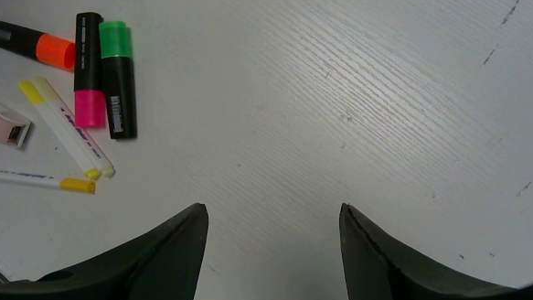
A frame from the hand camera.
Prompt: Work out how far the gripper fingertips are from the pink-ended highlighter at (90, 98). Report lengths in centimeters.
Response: 26.2 centimetres.

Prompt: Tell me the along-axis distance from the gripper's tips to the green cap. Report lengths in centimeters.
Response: 21.6 centimetres.

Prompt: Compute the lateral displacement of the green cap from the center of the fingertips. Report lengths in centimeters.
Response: Left: 15.0 centimetres.

